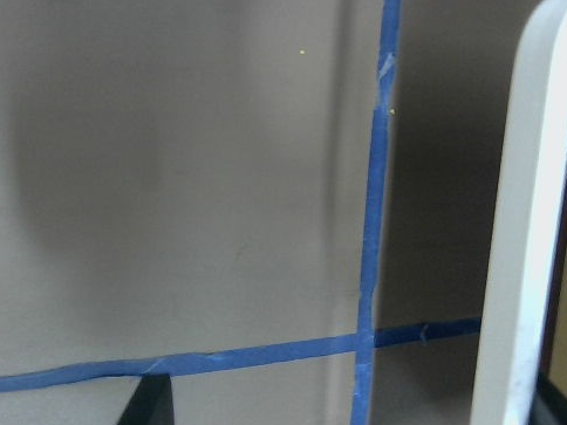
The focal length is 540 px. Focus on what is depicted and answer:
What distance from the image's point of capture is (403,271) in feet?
0.972

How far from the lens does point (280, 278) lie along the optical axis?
271mm

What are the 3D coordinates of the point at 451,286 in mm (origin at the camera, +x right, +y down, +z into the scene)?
(96, 42, 310)

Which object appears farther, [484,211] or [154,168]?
[484,211]

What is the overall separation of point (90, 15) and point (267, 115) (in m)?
0.086

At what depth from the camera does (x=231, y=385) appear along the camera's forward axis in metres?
0.274

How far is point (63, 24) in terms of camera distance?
0.705ft

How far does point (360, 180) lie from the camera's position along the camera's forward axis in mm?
276

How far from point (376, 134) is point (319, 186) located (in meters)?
0.041

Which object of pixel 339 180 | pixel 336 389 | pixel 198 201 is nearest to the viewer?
pixel 198 201

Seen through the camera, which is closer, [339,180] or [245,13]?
[245,13]

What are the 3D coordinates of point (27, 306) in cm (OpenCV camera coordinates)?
(-10.8, 3.9, 23.3)

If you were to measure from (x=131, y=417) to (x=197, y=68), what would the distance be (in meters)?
0.156

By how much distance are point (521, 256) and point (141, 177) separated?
0.163 meters

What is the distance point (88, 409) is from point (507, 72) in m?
0.273

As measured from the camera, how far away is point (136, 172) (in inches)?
9.31

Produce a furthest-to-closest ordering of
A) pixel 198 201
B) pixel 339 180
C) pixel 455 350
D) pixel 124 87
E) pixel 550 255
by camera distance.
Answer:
pixel 455 350, pixel 339 180, pixel 198 201, pixel 124 87, pixel 550 255

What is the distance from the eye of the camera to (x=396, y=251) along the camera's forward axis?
11.49 inches

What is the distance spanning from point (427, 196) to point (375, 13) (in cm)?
10.0

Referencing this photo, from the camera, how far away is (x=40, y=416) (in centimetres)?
24.5

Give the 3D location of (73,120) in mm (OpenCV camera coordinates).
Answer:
(-87, -38, 224)

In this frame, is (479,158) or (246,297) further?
(479,158)

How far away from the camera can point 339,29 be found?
10.01 inches
